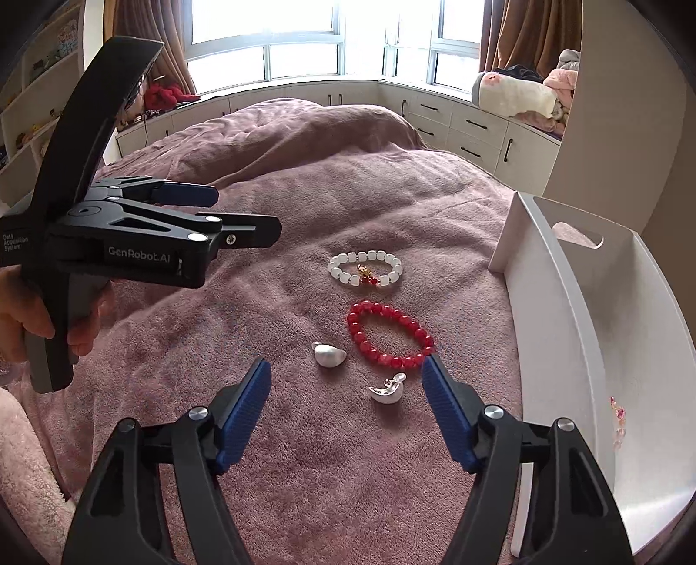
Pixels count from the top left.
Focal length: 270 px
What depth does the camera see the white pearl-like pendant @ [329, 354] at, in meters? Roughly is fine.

0.20

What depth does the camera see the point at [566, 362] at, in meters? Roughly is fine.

0.11

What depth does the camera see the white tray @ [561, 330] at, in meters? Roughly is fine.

0.13

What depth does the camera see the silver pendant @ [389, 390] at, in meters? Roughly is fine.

0.18

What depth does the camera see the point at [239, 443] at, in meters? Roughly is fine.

0.07

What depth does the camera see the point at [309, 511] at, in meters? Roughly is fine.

0.13

